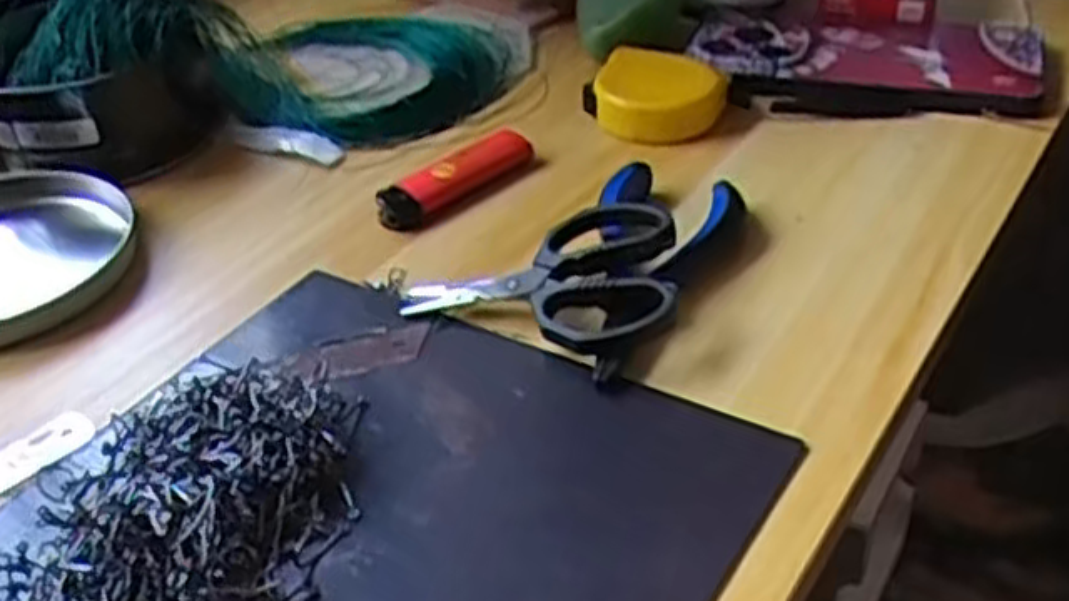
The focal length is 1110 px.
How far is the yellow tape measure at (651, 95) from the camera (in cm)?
50.9
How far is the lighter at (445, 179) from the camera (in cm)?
46.9
